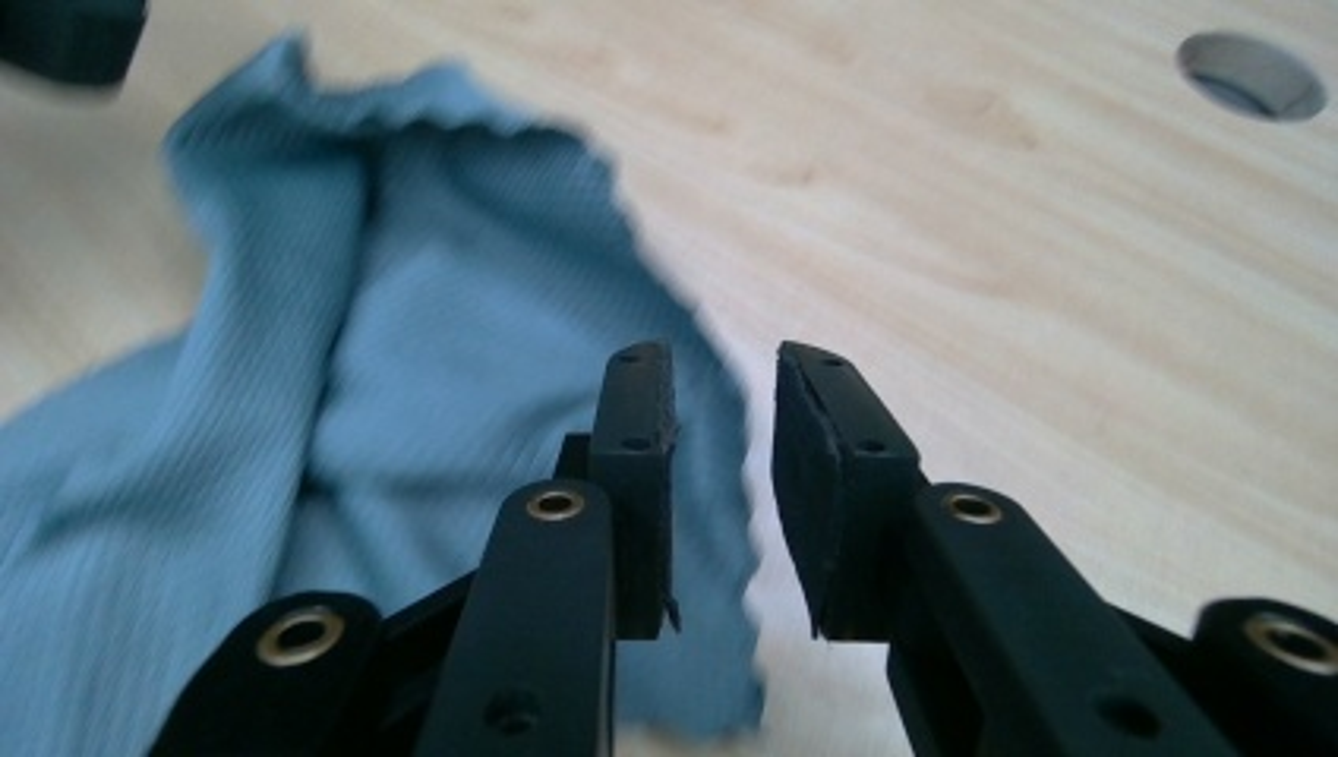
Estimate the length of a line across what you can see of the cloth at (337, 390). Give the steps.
Actual size: about 15.6 cm
Edge pixels: (43, 398), (740, 381)
Size in the image = sqrt((740 - 43)^2 + (398 - 381)^2) = 697 px
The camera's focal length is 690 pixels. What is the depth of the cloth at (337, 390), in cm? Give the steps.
Distance = focal length * actual size / size in the image = 690 * 15.6 / 697 = 15.4 cm
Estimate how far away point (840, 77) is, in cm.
22.9
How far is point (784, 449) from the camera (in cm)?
10.0
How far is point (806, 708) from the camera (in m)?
0.133
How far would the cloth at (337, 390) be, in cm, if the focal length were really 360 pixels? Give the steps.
Distance = focal length * actual size / size in the image = 360 * 15.6 / 697 = 8.1 cm
